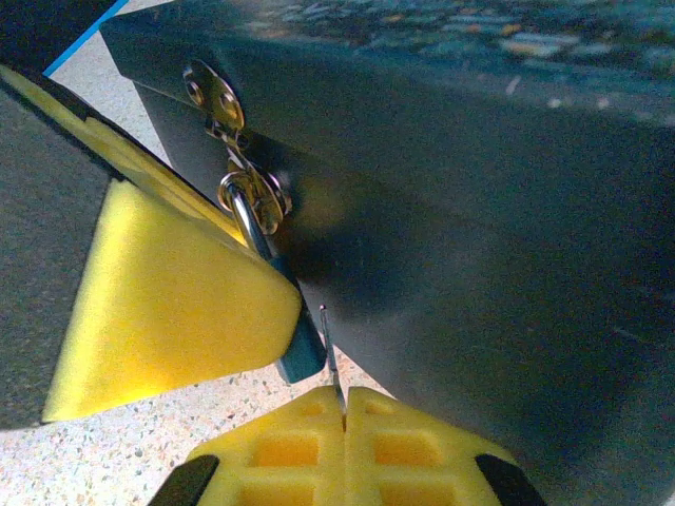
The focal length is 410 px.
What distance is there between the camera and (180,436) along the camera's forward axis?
0.581ft

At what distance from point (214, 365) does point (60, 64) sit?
0.66m

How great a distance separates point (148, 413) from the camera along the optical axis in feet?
0.62

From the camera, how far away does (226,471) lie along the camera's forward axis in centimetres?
6.0

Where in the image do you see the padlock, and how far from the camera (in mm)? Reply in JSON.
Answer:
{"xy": [302, 358], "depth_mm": 80}

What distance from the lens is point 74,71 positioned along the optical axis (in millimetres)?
483

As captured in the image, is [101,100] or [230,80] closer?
[230,80]

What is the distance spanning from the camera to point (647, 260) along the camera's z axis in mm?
36

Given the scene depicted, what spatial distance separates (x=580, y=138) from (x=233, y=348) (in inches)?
2.24

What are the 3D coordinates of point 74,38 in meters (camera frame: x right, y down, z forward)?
(-0.372, -0.308, 0.575)

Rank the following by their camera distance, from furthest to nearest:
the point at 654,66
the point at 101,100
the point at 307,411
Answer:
the point at 101,100
the point at 307,411
the point at 654,66

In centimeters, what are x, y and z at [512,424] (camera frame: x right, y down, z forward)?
(2.9, 2.8, 6.9)

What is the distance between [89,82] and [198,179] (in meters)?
0.42

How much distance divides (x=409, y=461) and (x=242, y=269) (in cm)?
4.5

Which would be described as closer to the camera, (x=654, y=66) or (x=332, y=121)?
(x=654, y=66)

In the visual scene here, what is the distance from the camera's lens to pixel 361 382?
157mm

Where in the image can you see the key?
(330, 353)

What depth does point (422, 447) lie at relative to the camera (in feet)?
0.24

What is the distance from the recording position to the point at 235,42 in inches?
2.61
